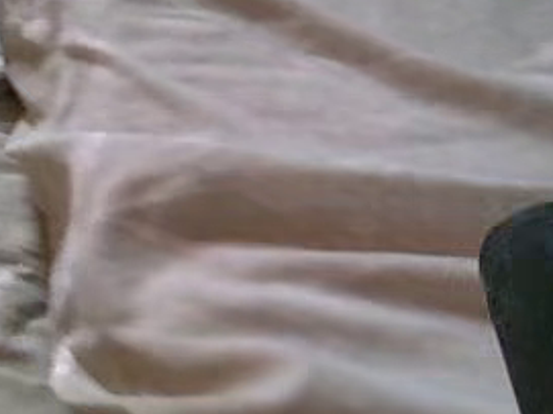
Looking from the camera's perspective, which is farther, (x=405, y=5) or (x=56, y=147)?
(x=405, y=5)

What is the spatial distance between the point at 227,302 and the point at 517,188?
11.6 cm

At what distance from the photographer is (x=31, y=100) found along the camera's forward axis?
431 mm

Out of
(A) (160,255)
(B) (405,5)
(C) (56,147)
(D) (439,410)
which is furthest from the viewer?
(B) (405,5)

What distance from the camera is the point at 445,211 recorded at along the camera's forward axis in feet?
1.009

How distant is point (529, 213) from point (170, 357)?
176 millimetres

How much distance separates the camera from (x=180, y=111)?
0.344 meters

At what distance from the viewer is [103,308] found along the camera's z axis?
27.9 cm

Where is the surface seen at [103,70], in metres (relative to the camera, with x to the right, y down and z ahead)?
(-0.078, -0.062, 0.365)

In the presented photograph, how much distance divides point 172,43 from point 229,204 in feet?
0.368

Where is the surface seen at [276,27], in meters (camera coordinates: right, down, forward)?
(0.000, -0.085, 0.396)

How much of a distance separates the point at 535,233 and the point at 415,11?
0.349 m

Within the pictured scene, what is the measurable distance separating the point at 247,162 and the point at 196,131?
38mm

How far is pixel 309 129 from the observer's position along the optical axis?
35.0cm

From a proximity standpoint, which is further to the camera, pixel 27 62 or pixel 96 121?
pixel 27 62

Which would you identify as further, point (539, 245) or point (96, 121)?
point (96, 121)

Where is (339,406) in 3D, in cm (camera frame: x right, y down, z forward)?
(1.8, 5.9, 24.7)

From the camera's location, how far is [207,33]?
0.386m

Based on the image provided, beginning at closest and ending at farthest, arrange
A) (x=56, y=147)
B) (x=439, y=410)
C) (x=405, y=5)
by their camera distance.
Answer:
(x=439, y=410)
(x=56, y=147)
(x=405, y=5)

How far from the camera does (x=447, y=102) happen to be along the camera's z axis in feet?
1.231

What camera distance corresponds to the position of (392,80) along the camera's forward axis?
38.1cm

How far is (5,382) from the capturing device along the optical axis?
0.349 m

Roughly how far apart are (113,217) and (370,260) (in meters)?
0.093
